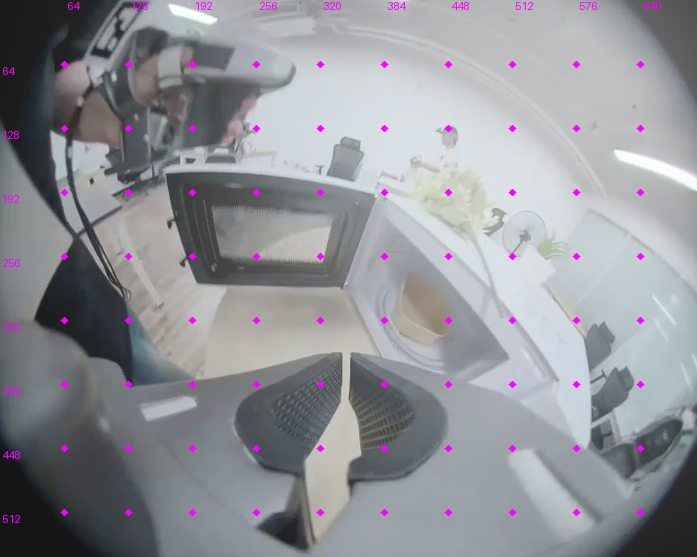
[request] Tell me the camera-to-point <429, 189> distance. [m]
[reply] 0.28
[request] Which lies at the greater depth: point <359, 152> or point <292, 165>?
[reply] point <292, 165>
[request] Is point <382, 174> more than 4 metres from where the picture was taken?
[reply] no
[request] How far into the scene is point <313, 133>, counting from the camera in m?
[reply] 2.49
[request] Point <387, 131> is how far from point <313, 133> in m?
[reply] 1.35
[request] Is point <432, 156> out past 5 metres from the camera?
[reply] no
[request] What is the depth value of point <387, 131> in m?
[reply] 2.21
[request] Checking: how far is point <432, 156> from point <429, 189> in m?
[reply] 2.96
